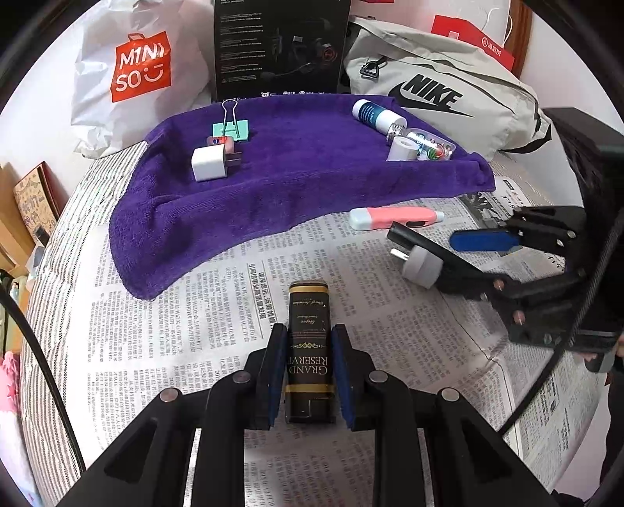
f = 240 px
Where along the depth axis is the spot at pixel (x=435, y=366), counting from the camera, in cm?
approximately 11.6 centimetres

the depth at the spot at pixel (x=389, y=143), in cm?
approximately 24.4 centimetres

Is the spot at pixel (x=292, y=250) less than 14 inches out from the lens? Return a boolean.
true

